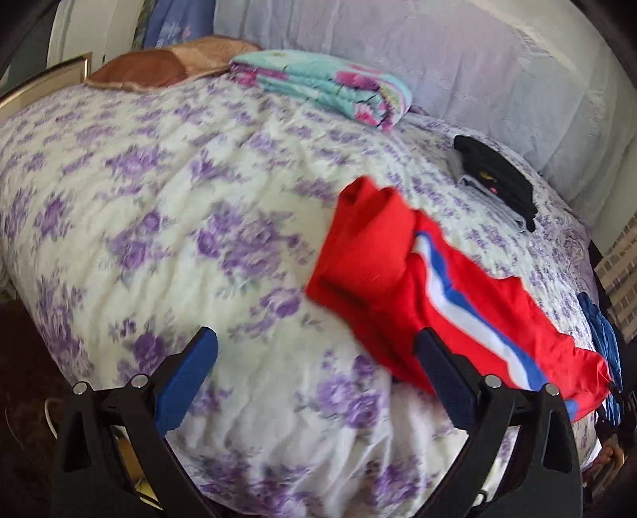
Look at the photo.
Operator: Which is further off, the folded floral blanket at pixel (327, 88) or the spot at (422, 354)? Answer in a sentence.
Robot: Of the pair the folded floral blanket at pixel (327, 88) and the spot at (422, 354), the one farther out is the folded floral blanket at pixel (327, 88).
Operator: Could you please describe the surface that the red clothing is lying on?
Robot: It is lying on a bed covered with a white, purple-flowered bedspread.
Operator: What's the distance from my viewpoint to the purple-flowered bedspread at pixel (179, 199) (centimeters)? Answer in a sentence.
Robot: The distance from the camera to the purple-flowered bedspread at pixel (179, 199) is 15.3 centimetres.
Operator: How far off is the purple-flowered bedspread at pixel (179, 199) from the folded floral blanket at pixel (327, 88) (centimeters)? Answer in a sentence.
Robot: The folded floral blanket at pixel (327, 88) and the purple-flowered bedspread at pixel (179, 199) are 46.4 centimetres apart.
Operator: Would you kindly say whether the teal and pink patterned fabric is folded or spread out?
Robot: It is folded.
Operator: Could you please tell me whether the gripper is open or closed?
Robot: The gripper is open.
